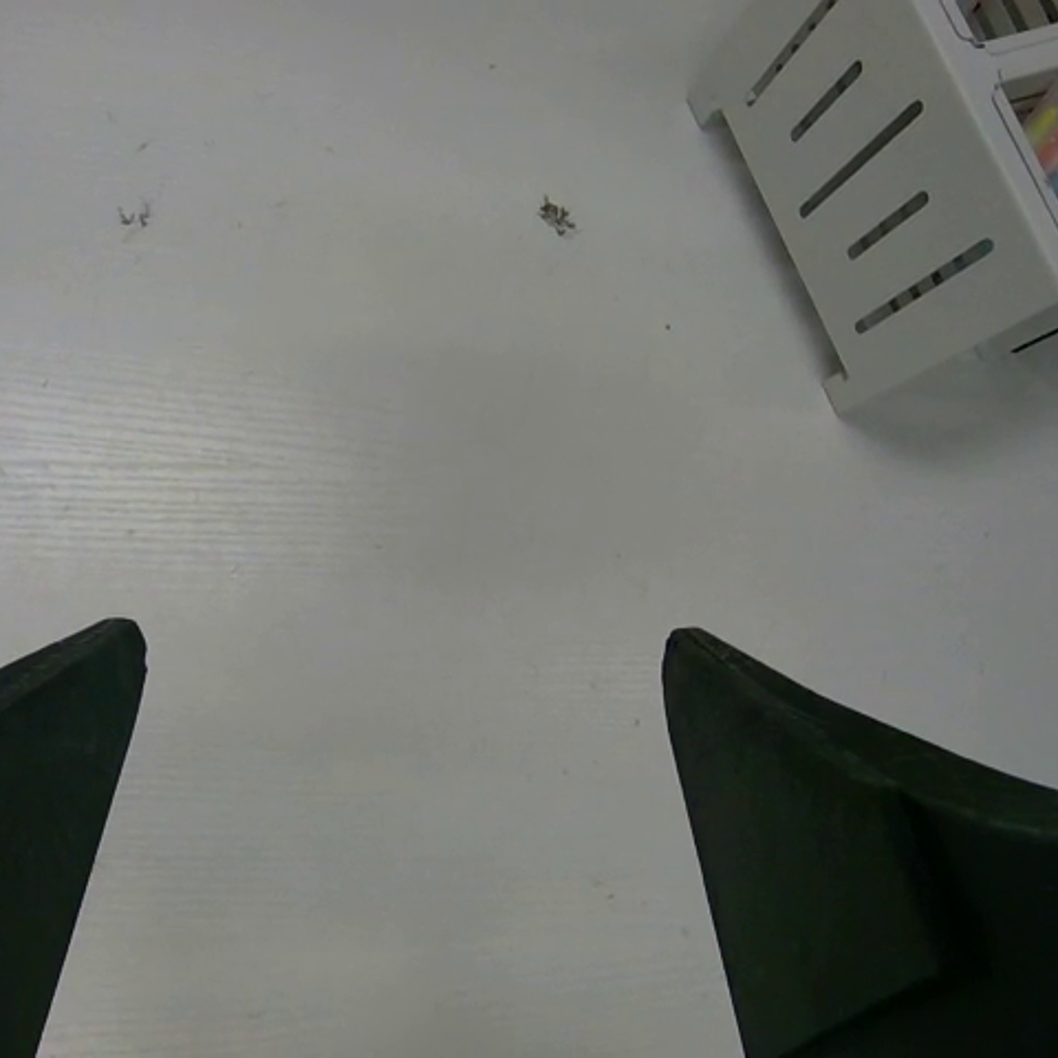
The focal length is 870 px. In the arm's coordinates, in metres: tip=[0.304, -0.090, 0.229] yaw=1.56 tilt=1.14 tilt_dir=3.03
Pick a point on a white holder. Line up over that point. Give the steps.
White holder: at (871, 111)
Spot straight below the gripper: (305, 710)
Error right in the picture ≈ 0.216 m
Error up in the picture ≈ 0.242 m
Picture right, in the arm's axes = (cos(yaw), sin(yaw)) = (cos(1.56), sin(1.56)) = (0.011, 1.000)
Picture up, in the arm's axes = (-sin(yaw), cos(yaw)) = (-1.000, 0.011)
Move = error right × picture right + error up × picture up = 0.216 × (0.011, 1.000) + 0.242 × (-1.000, 0.011) = (-0.240, 0.219) m
New position = tip + move = (0.304, -0.090) + (-0.240, 0.219) = (0.064, 0.129) m
Length of the move = √((-0.240)² + 0.219²) = 0.325 m
Lined up already (within 0.02 m)? 0.325 ≥ 0.02, so no
